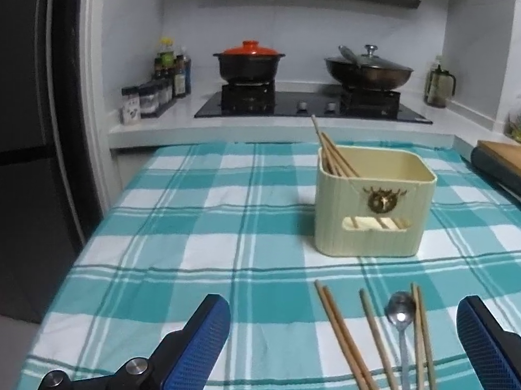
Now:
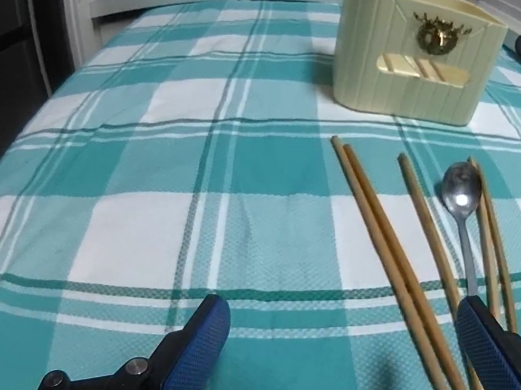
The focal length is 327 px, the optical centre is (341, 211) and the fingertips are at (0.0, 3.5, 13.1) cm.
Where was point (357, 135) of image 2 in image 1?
[332, 277]
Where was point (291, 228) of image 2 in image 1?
[292, 343]
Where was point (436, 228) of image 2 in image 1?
[382, 337]
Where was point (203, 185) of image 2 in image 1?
[234, 318]
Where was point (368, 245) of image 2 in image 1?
[338, 350]
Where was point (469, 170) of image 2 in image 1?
[405, 296]
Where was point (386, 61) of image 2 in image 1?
[348, 222]
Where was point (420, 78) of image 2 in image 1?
[373, 229]
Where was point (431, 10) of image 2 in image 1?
[375, 183]
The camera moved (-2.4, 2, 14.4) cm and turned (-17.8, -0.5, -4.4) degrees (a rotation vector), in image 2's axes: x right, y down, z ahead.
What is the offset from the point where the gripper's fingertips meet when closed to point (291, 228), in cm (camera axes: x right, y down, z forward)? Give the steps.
Same point in image 1: (292, 343)
Lens distortion: small
With the camera's turn undone = (292, 343) rotated by (17.8, 0.5, 4.4) degrees = (293, 231)
Disparity in y = 231 − 228 = 3 px, too small to triangulate
Depth ≈ 20.5 cm
Right of the camera = (x − centre x) × depth / focal length = (291 − 341) × 20.5 / 327 = -3.1 cm
Down from the camera = (y − centre y) × depth / focal length = (228 − 211) × 20.5 / 327 = 1.1 cm
Offset = (right, down, depth) − fingertips = (-3.1, 1.1, 20.5) − (0.0, 3.5, 13.1) = (-3.1, -2.4, 7.4) cm
Between the fingers? no
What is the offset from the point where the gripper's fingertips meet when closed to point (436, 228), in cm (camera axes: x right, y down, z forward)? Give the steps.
Same point in image 1: (382, 337)
Lens distortion: small
With the camera's turn undone = (382, 337) rotated by (17.8, 0.5, 4.4) degrees = (377, 232)
Disparity in x = 377 − 436 = -59 px
Pixels from centre = 377 − 341 = 36 px
Depth = (focal length × move right − pixels from centre × move ahead) / disparity = (327 × (-2.4) − 36 × 14.4) / (-59) = (-784.8 − 518.4) / (-59) = -1303.2 / (-59) = 22.1 cm
Right of the camera ≈ 6.6 cm
Down from the camera ≈ 1.1 cm
Offset = (right, down, depth) − fingertips = (6.6, 1.1, 22.1) − (0.0, 3.5, 13.1) = (6.6, -2.4, 9.0) cm
Between the fingers? no
